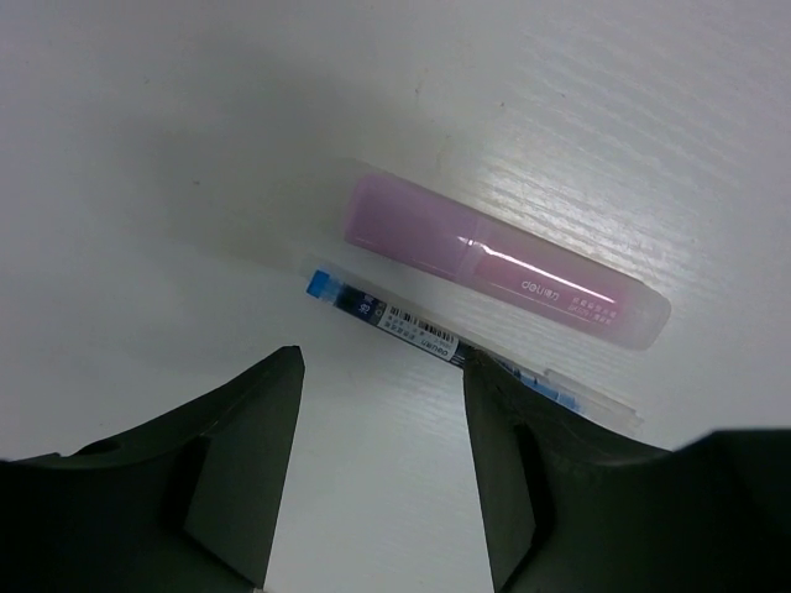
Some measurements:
Quick one: depth of the thin blue pen at column 393, row 316? (in centimeters)
It's roughly 17.7cm from the lens.
From the camera, how far is the pale pink marker at column 501, row 262? (in centimeters)
15.7cm from the camera.
Is the gripper pointing at the pale pink marker at column 501, row 262 tightly enough, meaning within 1.9cm? Return a boolean.
false
How far left or right of the fingertips is the thin blue pen at column 393, row 316? (in centimeters)
Just about 0.5cm right.
